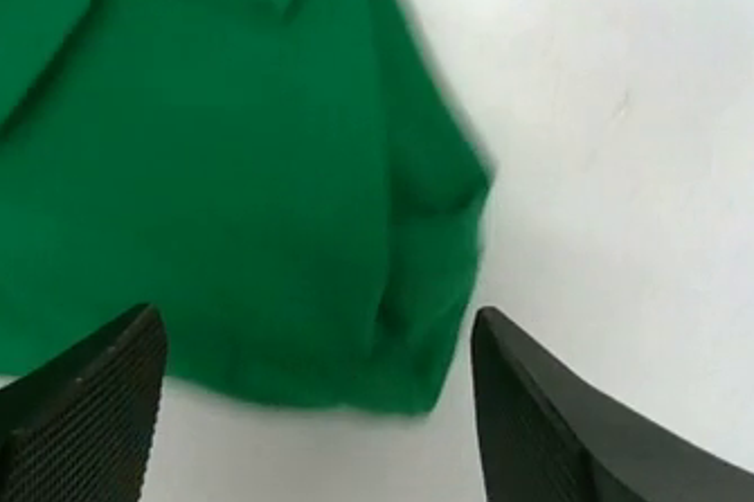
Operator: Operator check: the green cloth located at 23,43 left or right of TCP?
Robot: left
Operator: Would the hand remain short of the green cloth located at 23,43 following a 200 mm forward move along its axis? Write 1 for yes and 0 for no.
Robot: 0
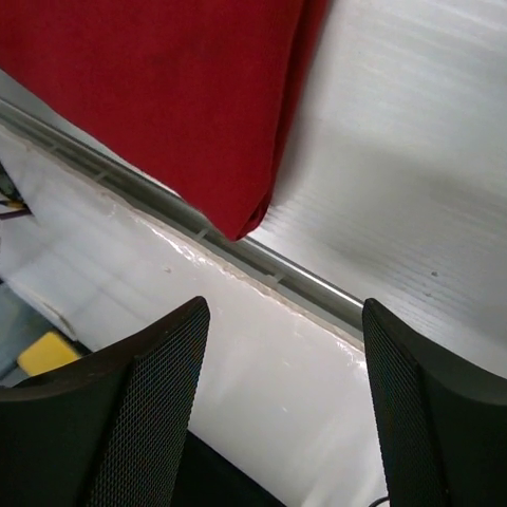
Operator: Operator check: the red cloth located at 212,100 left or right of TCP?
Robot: left
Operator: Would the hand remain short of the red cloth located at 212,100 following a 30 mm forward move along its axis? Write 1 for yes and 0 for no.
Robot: 1
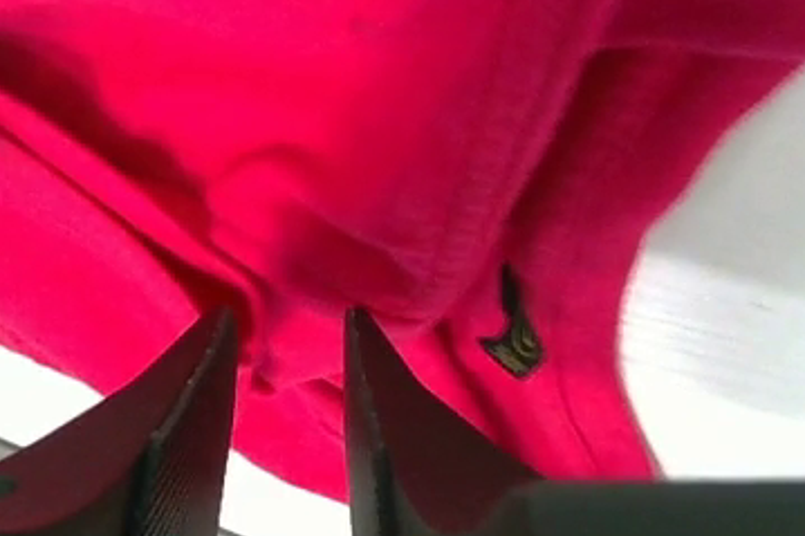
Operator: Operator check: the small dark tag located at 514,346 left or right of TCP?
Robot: right
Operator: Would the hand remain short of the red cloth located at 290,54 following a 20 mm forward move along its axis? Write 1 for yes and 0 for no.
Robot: 1
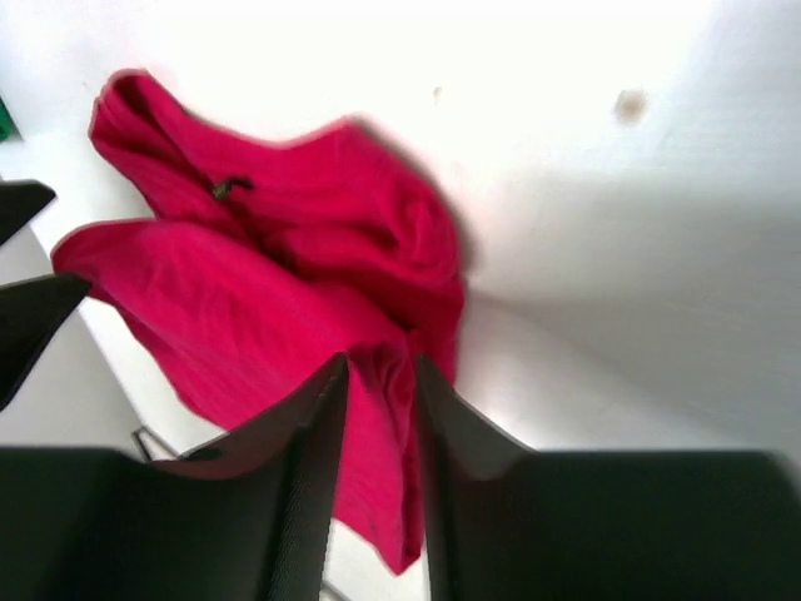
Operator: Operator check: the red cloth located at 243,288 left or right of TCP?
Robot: left
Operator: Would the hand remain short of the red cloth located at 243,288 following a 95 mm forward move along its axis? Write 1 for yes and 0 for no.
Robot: 0
